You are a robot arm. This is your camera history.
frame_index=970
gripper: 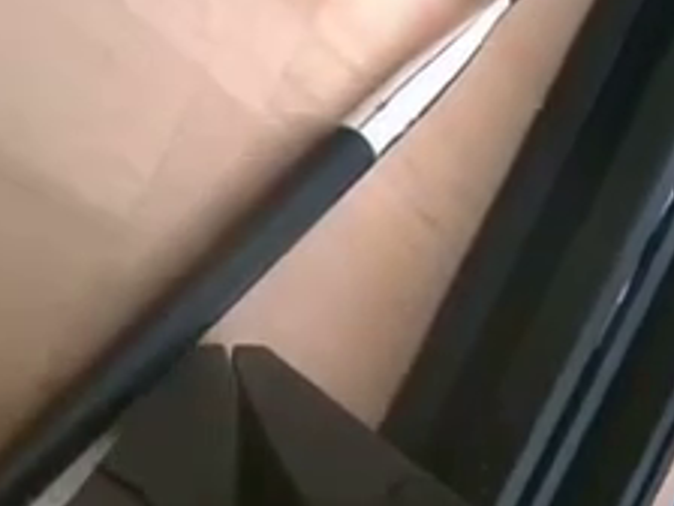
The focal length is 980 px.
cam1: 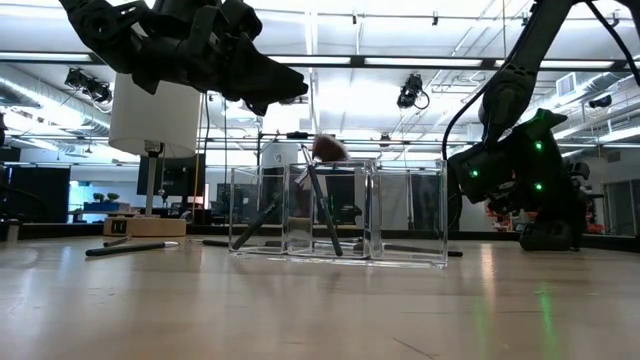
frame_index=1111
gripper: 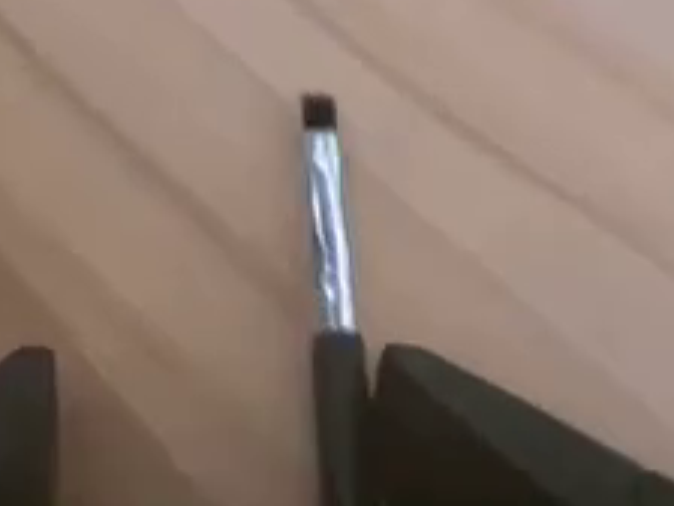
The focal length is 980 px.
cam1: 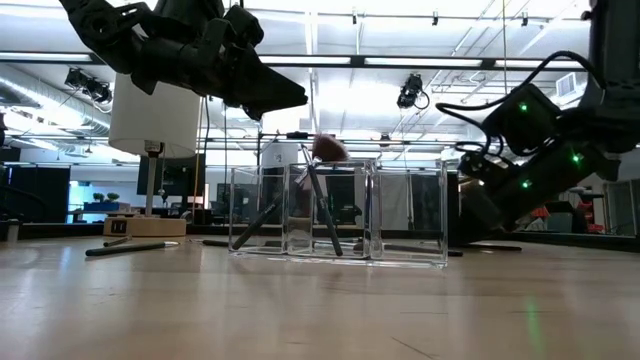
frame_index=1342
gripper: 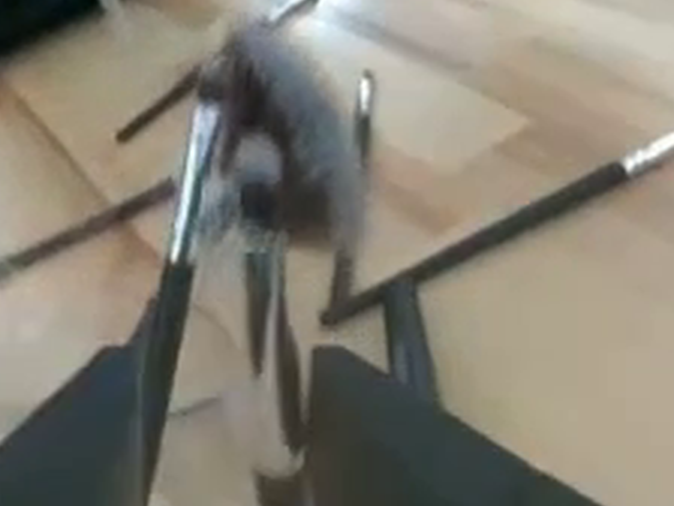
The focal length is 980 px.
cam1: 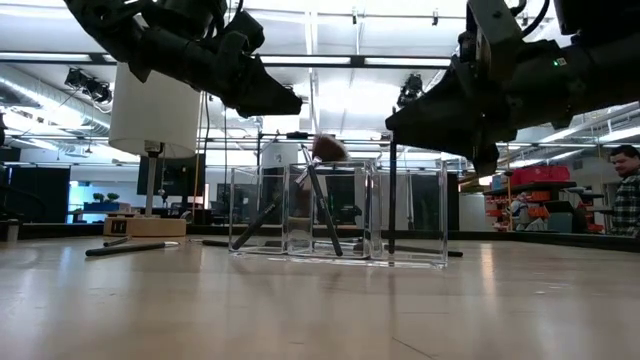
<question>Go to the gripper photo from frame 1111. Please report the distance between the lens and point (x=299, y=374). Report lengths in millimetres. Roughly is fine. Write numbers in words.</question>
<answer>One hundred fifteen millimetres.</answer>
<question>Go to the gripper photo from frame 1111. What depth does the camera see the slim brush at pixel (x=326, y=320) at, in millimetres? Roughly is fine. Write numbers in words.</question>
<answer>One hundred eighteen millimetres.</answer>
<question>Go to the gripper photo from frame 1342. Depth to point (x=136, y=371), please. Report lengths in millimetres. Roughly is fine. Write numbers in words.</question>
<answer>Ninety-five millimetres.</answer>
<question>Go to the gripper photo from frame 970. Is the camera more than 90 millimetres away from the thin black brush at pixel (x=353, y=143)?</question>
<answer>Yes.</answer>
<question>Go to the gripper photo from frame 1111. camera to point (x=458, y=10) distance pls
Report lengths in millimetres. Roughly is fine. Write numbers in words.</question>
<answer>One hundred forty-nine millimetres.</answer>
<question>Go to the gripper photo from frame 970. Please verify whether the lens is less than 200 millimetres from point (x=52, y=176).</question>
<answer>Yes.</answer>
